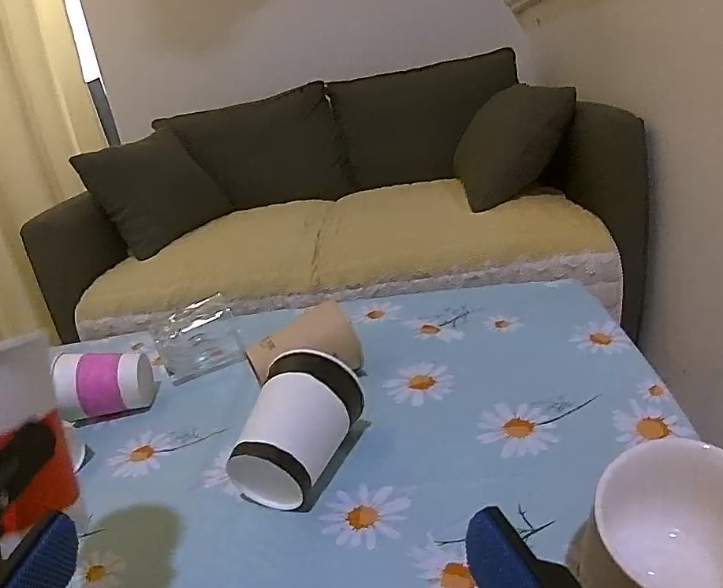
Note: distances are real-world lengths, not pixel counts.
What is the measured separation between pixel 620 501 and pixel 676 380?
74.6 centimetres

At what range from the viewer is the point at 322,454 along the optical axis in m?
0.291

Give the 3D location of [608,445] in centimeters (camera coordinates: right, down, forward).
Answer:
(17.8, 9.5, 29.6)

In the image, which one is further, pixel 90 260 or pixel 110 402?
pixel 90 260

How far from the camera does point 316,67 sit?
4.598ft

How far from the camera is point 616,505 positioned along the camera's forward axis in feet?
0.611

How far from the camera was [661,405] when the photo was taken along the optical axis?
1.058 ft

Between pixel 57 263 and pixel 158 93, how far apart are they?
2.657ft

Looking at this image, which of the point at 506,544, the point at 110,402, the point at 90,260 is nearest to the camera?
the point at 506,544

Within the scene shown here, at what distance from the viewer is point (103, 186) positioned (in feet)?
3.407

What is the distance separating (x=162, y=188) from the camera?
113.6 centimetres

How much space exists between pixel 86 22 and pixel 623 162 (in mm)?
1693

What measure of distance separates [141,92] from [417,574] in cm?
169.0

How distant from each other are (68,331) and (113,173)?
40.3 centimetres

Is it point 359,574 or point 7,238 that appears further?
point 7,238

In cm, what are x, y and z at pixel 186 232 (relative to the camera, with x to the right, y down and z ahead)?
(-43.6, -16.6, 117.0)

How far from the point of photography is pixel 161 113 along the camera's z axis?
1.488 metres

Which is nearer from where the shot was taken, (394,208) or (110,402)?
(110,402)

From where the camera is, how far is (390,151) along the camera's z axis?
1.302m

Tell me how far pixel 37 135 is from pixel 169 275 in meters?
0.789

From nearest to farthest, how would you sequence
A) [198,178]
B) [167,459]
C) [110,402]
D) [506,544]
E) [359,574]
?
1. [506,544]
2. [359,574]
3. [167,459]
4. [110,402]
5. [198,178]

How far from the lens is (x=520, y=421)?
338mm

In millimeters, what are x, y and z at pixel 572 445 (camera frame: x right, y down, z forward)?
(151, 97, 304)
